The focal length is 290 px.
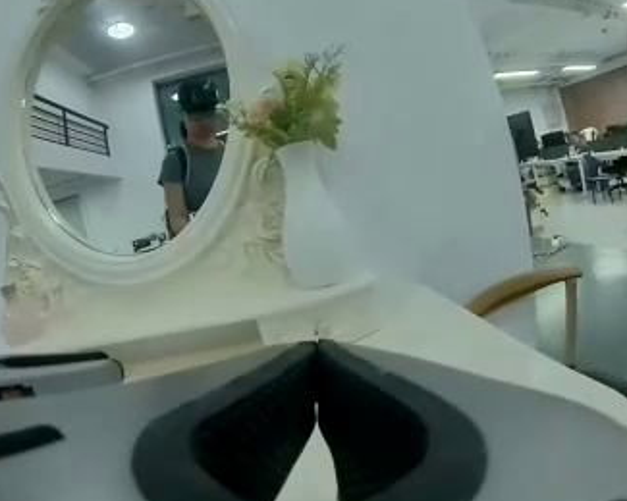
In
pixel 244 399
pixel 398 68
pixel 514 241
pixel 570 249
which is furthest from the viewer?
pixel 570 249

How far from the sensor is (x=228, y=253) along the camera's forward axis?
491 mm

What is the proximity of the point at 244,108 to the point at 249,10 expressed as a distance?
0.263 m

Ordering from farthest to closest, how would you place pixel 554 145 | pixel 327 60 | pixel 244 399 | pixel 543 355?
pixel 554 145 → pixel 327 60 → pixel 543 355 → pixel 244 399

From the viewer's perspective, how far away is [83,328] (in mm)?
429

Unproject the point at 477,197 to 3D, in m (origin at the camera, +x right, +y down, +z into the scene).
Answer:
(0.354, -0.106, 0.568)

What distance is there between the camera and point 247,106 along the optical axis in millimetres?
359

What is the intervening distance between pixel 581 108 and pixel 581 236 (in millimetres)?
2277

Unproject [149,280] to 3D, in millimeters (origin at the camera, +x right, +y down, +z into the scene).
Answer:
(-284, 58, 473)

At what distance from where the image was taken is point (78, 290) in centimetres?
46.6

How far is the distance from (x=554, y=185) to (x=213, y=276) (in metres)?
5.292

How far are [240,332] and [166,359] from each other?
13.9 cm

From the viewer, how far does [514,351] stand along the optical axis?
0.285 metres

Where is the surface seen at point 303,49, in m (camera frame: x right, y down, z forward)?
(-0.019, -0.371, 0.457)

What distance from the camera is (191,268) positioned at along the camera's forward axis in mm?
485

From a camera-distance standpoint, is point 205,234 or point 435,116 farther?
point 435,116

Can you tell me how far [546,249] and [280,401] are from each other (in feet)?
11.719

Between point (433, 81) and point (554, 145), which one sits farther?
point (554, 145)

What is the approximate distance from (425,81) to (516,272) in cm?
48.7

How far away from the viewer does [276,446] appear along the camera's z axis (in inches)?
3.49

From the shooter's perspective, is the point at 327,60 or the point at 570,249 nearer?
the point at 327,60

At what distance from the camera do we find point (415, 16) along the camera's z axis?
18.87 inches

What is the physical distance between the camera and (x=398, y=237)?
55.2cm
